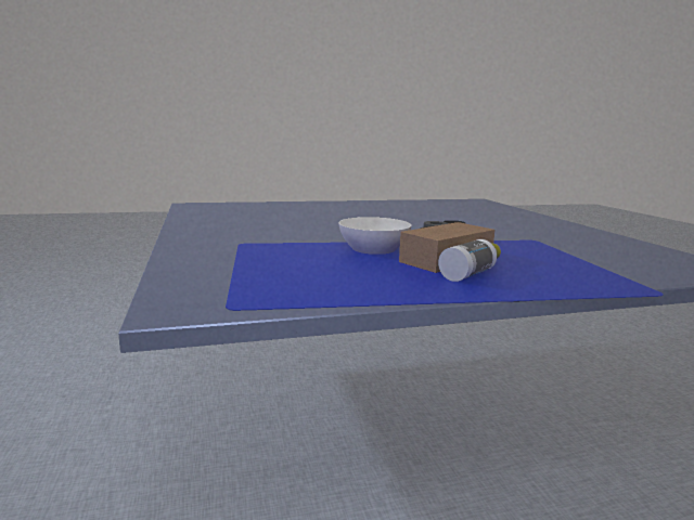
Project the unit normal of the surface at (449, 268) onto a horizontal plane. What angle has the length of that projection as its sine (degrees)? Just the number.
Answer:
90
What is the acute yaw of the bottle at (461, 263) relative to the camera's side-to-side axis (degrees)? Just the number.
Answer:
47
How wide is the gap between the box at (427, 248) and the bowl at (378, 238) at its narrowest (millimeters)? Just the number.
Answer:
29
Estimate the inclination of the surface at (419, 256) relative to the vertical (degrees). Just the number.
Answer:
0
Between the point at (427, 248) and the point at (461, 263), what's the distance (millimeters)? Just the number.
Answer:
82
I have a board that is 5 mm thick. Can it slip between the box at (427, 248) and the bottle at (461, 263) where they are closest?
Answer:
yes
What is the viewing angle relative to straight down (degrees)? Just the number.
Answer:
75
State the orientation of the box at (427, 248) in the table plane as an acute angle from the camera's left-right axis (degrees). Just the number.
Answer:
41
